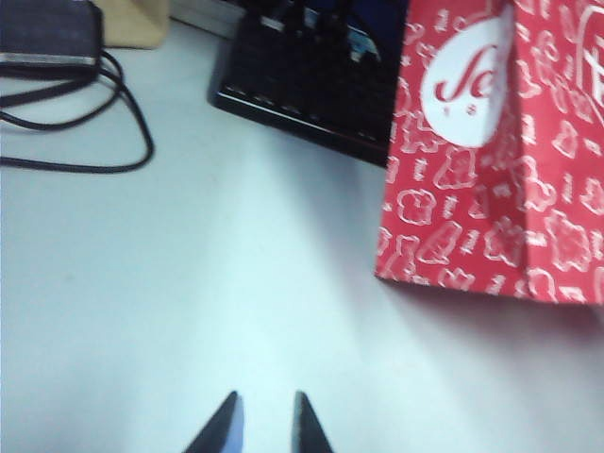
Do you think the spot at pixel (x=96, y=245) or the keyboard at pixel (x=311, y=85) is closer to the camera?
It looks like the spot at pixel (x=96, y=245) is nearer.

Do you think the spot at pixel (x=494, y=261) or the spot at pixel (x=25, y=25) is closer to the camera?
It looks like the spot at pixel (x=494, y=261) is nearer.

Do you think the spot at pixel (x=77, y=15) or the spot at pixel (x=472, y=51) is closer to the camera?
It looks like the spot at pixel (x=472, y=51) is nearer.

Please tell me the depth of the spot at pixel (x=343, y=388) as seen from the camera.
About 22.0 centimeters from the camera.

What's the spatial distance between the keyboard at pixel (x=311, y=85) and the spot at pixel (x=25, y=25)?
Estimated: 20.7 centimeters.

Depth to the spot at pixel (x=104, y=256), please.
Close to 21.7 centimeters.

Length of the straight line joining the spot at pixel (x=494, y=261) and the spot at pixel (x=96, y=245)?
About 20.3 centimeters.

Find the real distance, not the image one, between the spot at pixel (x=104, y=256) and the spot at pixel (x=343, y=388).
roughly 13.9 centimeters

